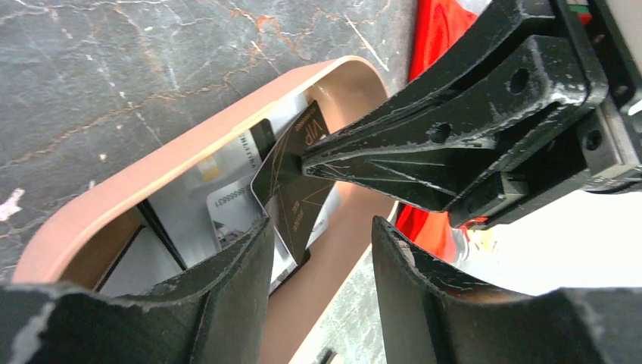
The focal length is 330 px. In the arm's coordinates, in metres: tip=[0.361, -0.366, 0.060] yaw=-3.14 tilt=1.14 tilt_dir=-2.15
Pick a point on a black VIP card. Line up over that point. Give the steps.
Black VIP card: at (291, 193)
Spot straight below the gripper: (257, 216)
Error right in the image ≈ 0.009 m
Error up in the image ≈ 0.013 m
Image right, in the arm's axes = (cos(yaw), sin(yaw)) = (cos(-3.14), sin(-3.14)) = (-1.000, -0.002)
Image up, in the arm's axes = (-sin(yaw), cos(yaw)) = (0.002, -1.000)
Move = error right * image right + error up * image up = 0.009 * (-1.000, -0.002) + 0.013 * (0.002, -1.000) = (-0.009, -0.013) m
Goal = tip + move = (0.361, -0.366) + (-0.009, -0.013) = (0.352, -0.379) m
Distance to move = sqrt((-0.009)^2 + (-0.013)^2) = 0.016 m
Lined up already (within 0.02 m)? 0.016 < 0.02, so yes
